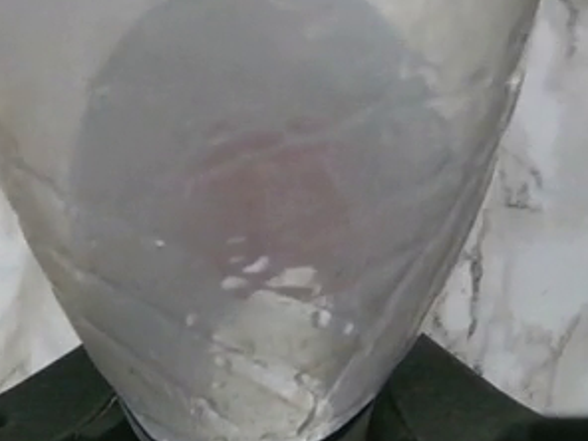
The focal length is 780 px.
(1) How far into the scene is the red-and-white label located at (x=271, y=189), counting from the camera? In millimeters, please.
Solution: Estimated at 53 mm.
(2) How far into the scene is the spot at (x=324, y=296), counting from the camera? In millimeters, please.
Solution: Estimated at 58 mm.
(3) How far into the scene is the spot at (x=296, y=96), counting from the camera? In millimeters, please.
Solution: Estimated at 49 mm.
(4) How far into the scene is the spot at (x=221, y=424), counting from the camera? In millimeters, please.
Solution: Estimated at 66 mm.
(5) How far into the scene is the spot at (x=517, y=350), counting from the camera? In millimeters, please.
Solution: Estimated at 284 mm.
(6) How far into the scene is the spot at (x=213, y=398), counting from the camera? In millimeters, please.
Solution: Estimated at 64 mm.
